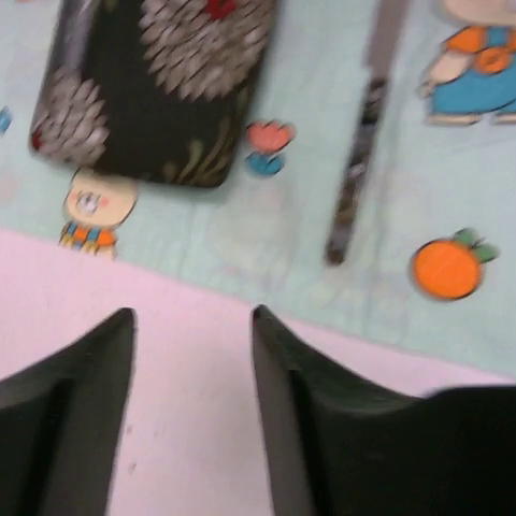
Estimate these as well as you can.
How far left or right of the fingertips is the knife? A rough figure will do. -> right 12cm
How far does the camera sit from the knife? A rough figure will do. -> 25cm
